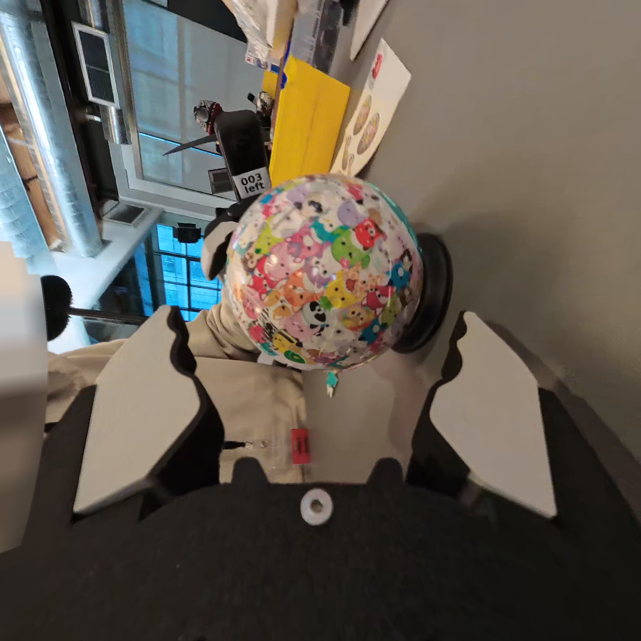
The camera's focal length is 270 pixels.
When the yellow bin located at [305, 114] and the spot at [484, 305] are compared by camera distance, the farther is the yellow bin located at [305, 114].
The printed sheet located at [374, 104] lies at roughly 327 millimetres from the camera.
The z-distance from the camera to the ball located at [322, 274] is 127 millimetres.
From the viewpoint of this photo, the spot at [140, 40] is 3628 millimetres away.
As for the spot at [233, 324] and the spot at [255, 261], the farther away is the spot at [233, 324].
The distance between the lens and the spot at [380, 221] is 135 millimetres.
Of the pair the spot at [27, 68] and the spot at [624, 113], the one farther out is the spot at [27, 68].
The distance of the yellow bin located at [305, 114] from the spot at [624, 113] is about 445 millimetres.
